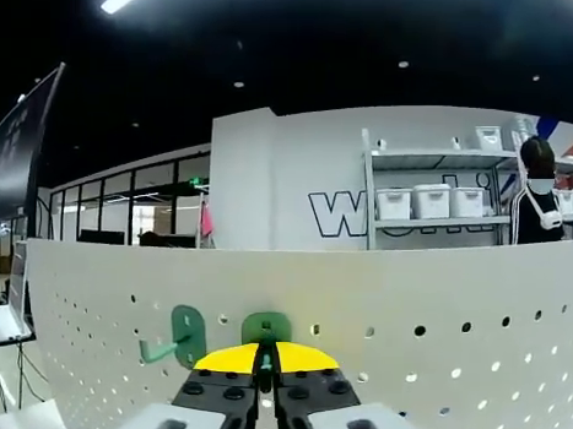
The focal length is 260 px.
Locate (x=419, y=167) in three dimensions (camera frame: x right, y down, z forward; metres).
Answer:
(1.262, -0.448, 2.209)

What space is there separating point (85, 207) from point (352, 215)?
4966mm

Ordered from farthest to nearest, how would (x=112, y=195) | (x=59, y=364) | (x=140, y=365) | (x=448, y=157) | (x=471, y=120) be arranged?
(x=112, y=195) > (x=471, y=120) > (x=448, y=157) > (x=59, y=364) > (x=140, y=365)

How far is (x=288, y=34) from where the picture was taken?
5.813 ft

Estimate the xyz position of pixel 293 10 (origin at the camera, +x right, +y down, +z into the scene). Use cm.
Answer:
(9.9, -153.3, 150.4)

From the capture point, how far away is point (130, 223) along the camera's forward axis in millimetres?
3787

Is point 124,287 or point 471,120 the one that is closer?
point 124,287

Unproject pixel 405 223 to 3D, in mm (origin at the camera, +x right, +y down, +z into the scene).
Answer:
(926, 66, 1867)

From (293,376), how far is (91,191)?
5514 millimetres

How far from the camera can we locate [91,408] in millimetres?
172

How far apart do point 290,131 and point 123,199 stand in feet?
10.252

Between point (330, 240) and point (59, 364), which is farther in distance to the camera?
point (330, 240)

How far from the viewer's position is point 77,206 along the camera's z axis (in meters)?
4.105

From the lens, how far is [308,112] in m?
2.814

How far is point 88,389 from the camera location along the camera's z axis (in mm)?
173

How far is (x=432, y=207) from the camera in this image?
1792 millimetres

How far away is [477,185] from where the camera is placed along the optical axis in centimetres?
216.5

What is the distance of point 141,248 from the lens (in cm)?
15.4

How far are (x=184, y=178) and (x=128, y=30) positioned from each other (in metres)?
2.399

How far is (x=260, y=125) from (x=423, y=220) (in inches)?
74.99

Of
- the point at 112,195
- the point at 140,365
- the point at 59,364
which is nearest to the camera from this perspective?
the point at 140,365

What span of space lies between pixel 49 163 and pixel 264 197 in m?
4.415

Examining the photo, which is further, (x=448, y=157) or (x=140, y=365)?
(x=448, y=157)
